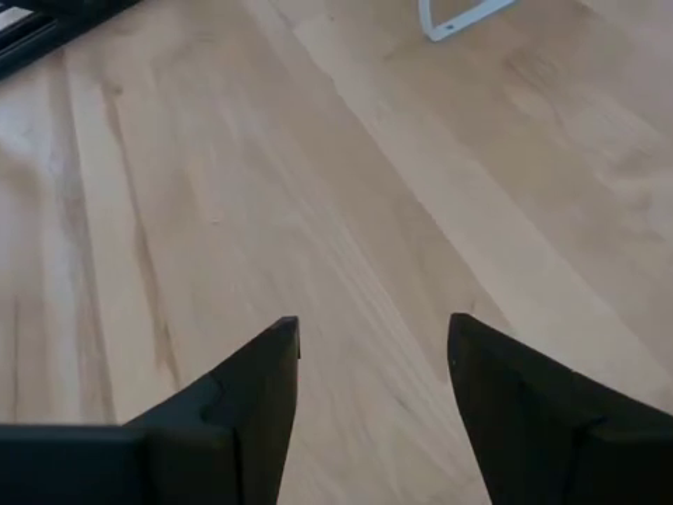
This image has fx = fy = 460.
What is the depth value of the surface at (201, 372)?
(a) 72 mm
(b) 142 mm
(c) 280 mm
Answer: c
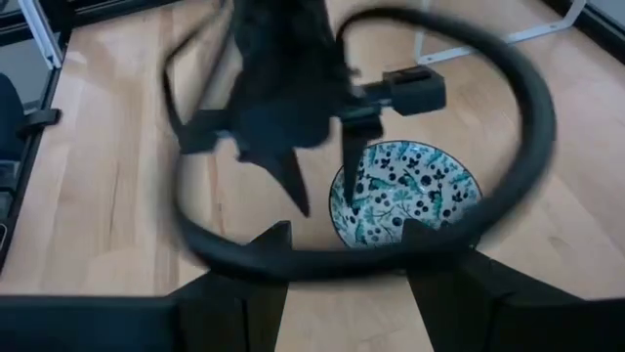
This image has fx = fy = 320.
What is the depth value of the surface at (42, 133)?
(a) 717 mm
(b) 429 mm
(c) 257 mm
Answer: b
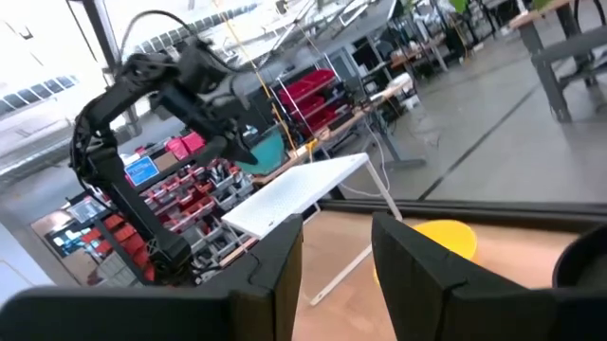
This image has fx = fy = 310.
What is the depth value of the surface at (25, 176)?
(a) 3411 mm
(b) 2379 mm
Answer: a
